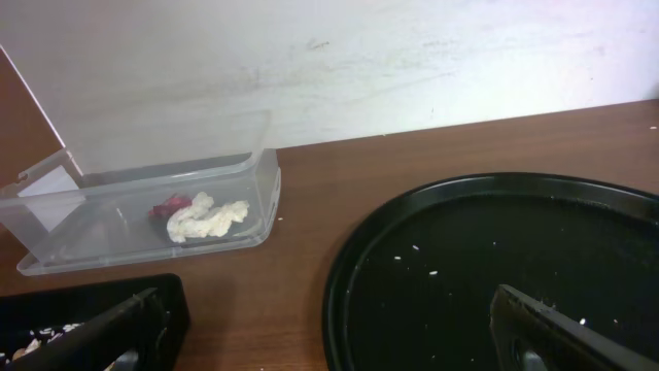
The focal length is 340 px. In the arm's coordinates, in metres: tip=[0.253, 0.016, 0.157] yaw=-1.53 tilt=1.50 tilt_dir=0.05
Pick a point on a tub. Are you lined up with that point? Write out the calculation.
Tub: at (62, 223)
Going straight down, the gripper lands: below the image
Gap right in the image ≈ -0.324 m
Gap up in the image ≈ 0.237 m
Image right, in the arm's axes = (cos(yaw), sin(yaw)) = (cos(-1.53), sin(-1.53)) = (0.041, -0.999)
Image up, in the arm's axes = (-sin(yaw), cos(yaw)) = (0.999, 0.041)
Move = gap right × image right + gap up × image up = -0.324 × (0.041, -0.999) + 0.237 × (0.999, 0.041) = (0.223, 0.333) m
Target = tip + move = (0.253, 0.016) + (0.223, 0.333) = (0.476, 0.349) m
Length of the move = √(0.223² + 0.333²) = 0.401 m
Lined up (within 0.02 m)? 0.401 ≥ 0.02, so no
